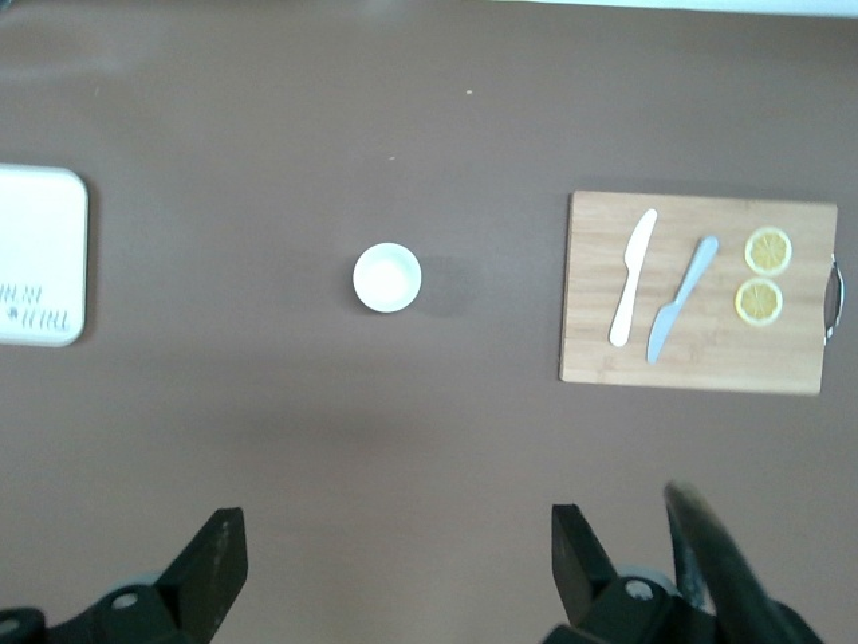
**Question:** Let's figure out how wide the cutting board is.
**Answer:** 32.3 centimeters

